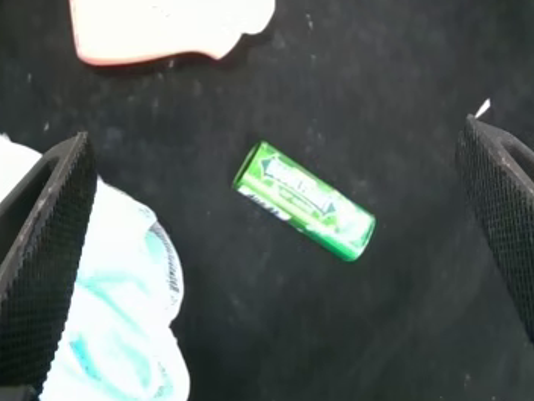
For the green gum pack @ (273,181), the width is 29mm.
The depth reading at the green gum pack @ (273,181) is 265mm.
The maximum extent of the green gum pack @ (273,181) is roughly 82mm.
